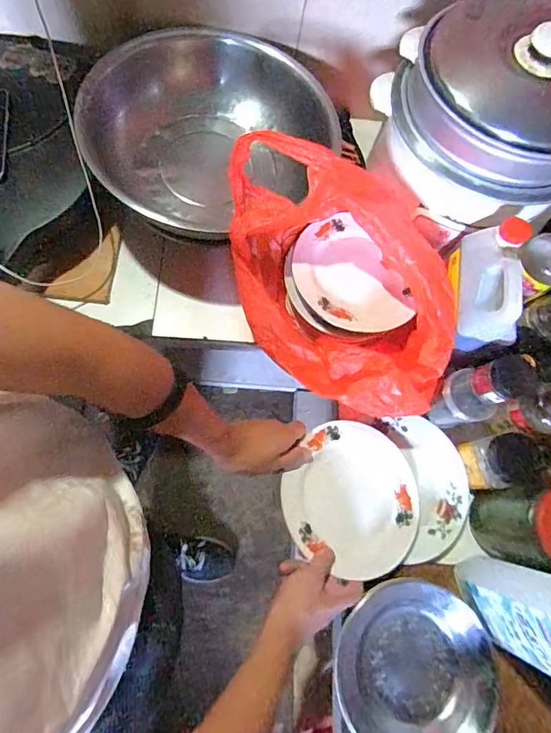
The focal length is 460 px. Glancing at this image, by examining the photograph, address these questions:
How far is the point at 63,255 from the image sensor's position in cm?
68.3

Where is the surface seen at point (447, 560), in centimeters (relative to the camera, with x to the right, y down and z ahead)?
(24.3, 26.9, 71.9)

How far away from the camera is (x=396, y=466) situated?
70.7cm

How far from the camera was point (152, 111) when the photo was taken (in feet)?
2.371

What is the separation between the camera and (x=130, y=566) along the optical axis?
0.457 meters

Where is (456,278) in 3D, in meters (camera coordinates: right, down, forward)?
(0.258, -0.133, 0.668)

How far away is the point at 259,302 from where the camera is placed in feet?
2.090

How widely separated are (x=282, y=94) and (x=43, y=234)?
448 mm

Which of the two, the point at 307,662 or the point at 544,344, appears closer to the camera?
the point at 544,344

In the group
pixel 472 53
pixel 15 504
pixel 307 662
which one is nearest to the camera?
pixel 15 504

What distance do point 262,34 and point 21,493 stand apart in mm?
757

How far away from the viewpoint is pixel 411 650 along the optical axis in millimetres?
637

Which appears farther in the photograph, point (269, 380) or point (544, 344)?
point (269, 380)

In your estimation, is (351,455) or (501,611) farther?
(351,455)

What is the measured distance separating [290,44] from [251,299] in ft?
1.515

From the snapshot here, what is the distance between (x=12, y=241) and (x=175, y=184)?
26.7cm

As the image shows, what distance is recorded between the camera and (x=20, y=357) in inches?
12.55

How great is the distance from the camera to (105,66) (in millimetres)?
652

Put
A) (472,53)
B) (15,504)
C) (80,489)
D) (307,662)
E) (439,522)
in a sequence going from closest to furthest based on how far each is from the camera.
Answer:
(15,504), (80,489), (472,53), (439,522), (307,662)

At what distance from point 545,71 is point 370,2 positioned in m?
0.291

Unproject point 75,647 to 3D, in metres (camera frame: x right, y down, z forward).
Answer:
(-0.155, 0.211, 0.376)

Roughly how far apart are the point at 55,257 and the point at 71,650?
52.4cm

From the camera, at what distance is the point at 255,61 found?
2.328 ft
